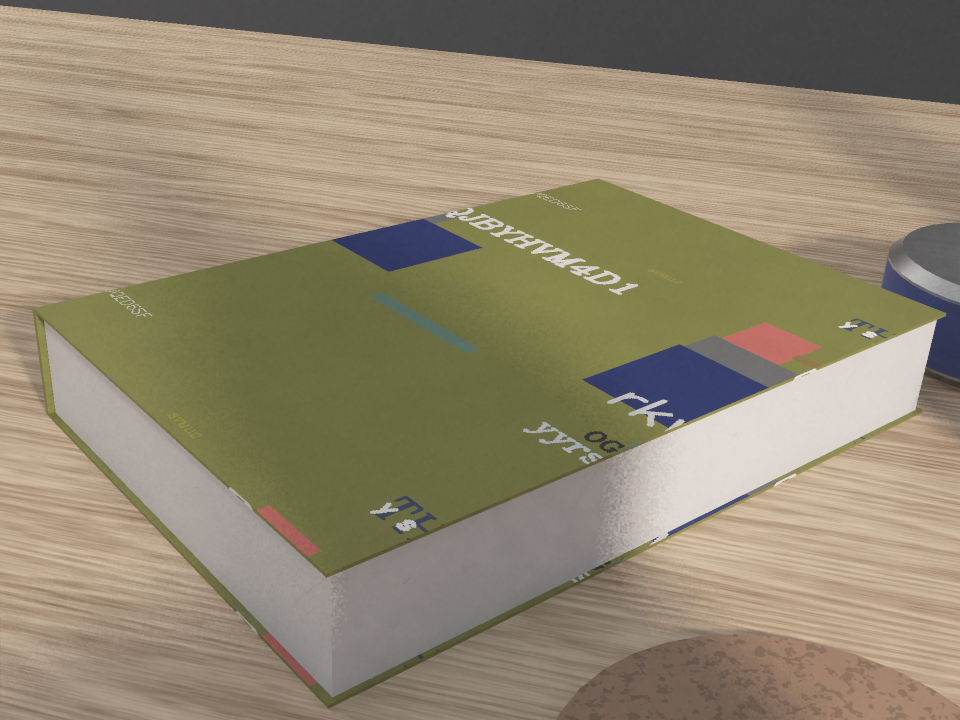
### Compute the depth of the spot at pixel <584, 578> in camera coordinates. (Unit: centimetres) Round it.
Approximately 30 cm.

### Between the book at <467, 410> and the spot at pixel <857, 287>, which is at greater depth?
That would be the spot at pixel <857, 287>.

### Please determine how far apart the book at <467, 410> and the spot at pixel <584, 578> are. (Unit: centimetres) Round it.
My estimate is 5 cm.

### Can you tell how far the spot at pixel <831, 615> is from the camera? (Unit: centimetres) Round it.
Around 29 cm.

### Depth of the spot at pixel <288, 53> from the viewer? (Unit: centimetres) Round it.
Looks like 80 cm.

